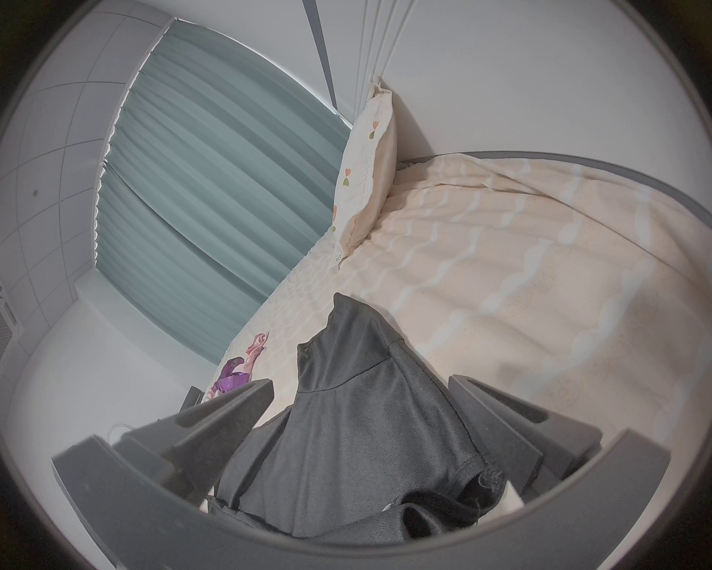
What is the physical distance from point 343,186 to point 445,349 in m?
0.434

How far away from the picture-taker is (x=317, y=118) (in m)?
1.043

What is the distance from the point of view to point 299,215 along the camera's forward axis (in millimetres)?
1397

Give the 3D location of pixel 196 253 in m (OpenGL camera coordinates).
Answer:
(-1.467, 0.295, -1.445)

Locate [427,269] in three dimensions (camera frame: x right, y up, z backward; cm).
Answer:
(9.2, 1.9, -23.4)

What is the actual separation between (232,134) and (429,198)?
1.521 m

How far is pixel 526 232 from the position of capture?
144 mm

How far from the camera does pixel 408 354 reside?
166mm

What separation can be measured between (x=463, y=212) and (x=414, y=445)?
0.926 feet

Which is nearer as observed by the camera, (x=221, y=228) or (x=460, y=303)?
(x=460, y=303)

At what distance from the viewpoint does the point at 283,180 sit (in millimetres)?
1244

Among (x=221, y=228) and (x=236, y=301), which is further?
(x=236, y=301)

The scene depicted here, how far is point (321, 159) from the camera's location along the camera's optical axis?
120.5 cm

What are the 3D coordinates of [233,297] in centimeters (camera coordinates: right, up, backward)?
(-120.3, -12.0, -169.3)

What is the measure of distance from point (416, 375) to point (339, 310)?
0.180 meters

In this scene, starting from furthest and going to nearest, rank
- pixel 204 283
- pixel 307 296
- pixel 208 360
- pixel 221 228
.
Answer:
pixel 208 360 > pixel 204 283 > pixel 221 228 > pixel 307 296

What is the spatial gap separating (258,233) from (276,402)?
1445mm

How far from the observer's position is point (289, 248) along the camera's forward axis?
1.521 meters

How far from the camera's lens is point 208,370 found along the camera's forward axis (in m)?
2.196

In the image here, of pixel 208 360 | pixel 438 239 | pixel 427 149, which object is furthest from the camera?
pixel 208 360

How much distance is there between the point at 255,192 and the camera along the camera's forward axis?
126.2 cm

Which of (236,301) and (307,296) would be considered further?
(236,301)

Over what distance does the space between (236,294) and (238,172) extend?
1.092 m
